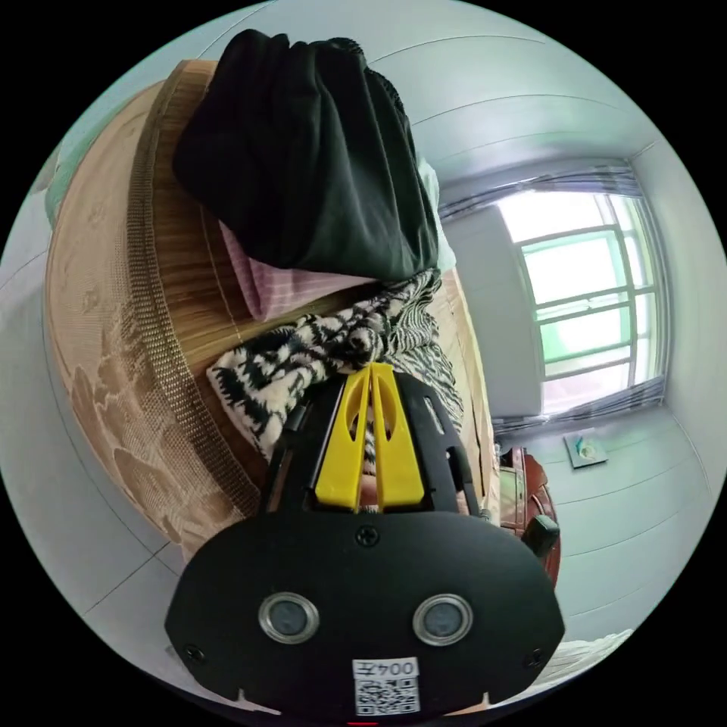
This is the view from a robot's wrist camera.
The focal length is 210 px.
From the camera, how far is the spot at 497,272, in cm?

198.2 centimetres

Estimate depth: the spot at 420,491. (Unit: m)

0.062 metres

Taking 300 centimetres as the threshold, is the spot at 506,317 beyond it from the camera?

nope

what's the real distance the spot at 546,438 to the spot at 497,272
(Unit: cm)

223.6 centimetres

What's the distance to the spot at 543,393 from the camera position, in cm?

220.6 centimetres

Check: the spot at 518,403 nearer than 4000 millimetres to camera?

yep

